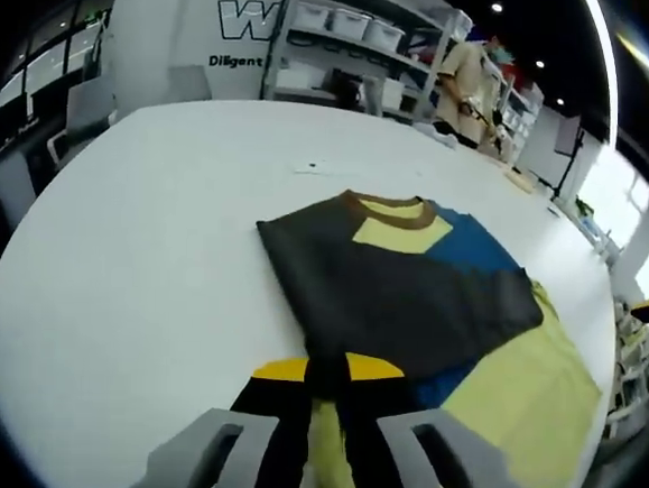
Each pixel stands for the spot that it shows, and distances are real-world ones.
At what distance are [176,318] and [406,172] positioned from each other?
0.424 meters

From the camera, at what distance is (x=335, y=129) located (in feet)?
1.781

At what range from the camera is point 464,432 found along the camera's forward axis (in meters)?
0.043

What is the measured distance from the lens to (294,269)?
0.552 feet

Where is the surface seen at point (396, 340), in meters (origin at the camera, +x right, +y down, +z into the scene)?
(0.047, 0.064, 0.144)

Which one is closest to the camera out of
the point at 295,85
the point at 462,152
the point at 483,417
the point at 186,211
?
the point at 483,417

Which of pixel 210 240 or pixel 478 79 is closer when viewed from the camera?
pixel 210 240

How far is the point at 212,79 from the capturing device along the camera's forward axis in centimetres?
168.4

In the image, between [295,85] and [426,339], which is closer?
[426,339]

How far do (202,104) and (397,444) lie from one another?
83.5 cm

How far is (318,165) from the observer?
13.54 inches

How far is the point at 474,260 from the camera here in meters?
0.238

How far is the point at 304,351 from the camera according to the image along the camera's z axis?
13.4 centimetres

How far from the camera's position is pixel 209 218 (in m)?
0.205

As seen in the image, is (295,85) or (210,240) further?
(295,85)

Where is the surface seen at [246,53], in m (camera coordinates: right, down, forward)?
(-0.763, -1.830, 1.643)

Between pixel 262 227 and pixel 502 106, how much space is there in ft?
12.378

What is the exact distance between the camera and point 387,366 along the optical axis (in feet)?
0.292

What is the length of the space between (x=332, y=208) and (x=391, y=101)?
7.609ft

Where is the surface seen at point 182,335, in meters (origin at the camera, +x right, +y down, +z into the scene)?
(-0.089, 0.056, 0.120)

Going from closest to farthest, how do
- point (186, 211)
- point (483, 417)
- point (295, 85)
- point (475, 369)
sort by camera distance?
point (483, 417), point (475, 369), point (186, 211), point (295, 85)

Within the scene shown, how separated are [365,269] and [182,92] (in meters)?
1.742
